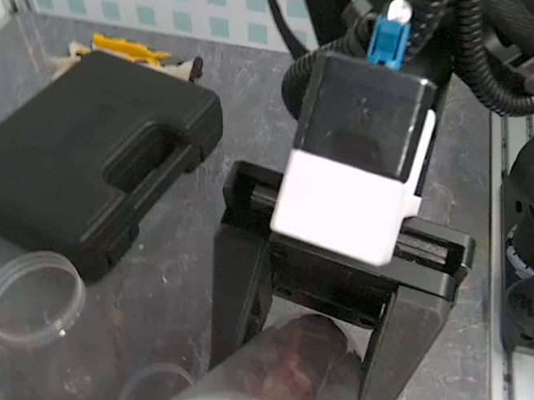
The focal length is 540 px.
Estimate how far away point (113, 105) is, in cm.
58.4
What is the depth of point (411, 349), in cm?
19.1
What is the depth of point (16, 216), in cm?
49.7
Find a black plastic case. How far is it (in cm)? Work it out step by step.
Location: (61, 178)
Endpoints: (9, 239), (153, 71)
Size in the image = sqrt((153 - 9)^2 + (239 - 71)^2) = 221 px
Real size ≈ 23.0 cm
Depth = focal length * real size / size in the image = 540 * 23.0 / 221 = 56.2 cm
